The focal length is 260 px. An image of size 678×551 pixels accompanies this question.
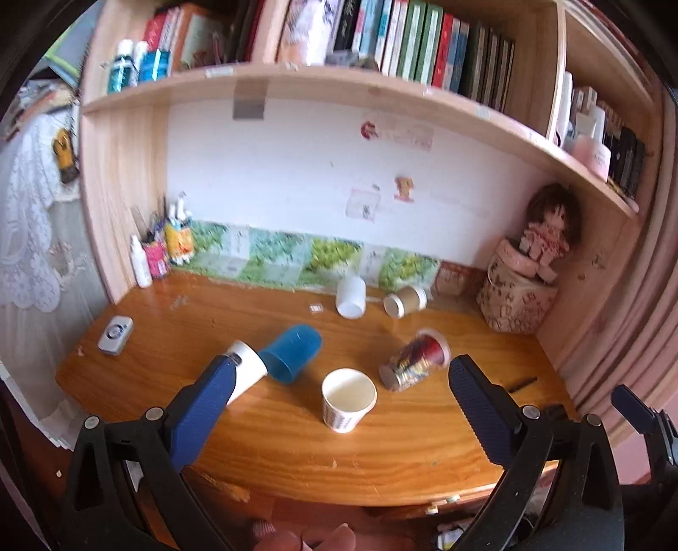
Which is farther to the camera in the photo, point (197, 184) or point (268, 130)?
point (197, 184)

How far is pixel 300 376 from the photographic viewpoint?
426 mm

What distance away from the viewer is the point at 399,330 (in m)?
0.564

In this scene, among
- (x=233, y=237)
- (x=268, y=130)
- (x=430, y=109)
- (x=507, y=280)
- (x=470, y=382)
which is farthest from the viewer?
(x=233, y=237)

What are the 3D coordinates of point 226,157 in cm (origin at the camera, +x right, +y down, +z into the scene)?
(-27.9, -31.3, 54.7)

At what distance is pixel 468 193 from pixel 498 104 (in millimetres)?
269

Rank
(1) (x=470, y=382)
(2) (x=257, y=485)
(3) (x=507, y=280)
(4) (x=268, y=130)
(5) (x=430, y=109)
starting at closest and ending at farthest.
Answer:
(1) (x=470, y=382) → (2) (x=257, y=485) → (5) (x=430, y=109) → (4) (x=268, y=130) → (3) (x=507, y=280)

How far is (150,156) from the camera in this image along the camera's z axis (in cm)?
46.8

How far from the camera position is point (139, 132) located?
0.395 metres

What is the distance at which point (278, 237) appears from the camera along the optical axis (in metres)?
0.663

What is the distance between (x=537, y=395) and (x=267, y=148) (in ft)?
2.809

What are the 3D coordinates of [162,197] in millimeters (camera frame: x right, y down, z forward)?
(-489, -237, 568)

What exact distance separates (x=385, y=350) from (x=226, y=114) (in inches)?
25.63

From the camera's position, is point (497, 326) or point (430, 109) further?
point (497, 326)

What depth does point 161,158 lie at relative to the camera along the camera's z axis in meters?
0.514

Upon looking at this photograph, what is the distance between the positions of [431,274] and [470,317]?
0.538 feet

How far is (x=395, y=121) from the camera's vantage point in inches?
19.20

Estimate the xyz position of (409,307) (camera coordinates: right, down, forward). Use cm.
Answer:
(15.8, 5.4, 57.8)

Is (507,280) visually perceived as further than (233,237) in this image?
No

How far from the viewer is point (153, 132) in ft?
1.448

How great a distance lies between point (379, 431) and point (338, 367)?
0.463 ft

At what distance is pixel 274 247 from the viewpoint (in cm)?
67.9
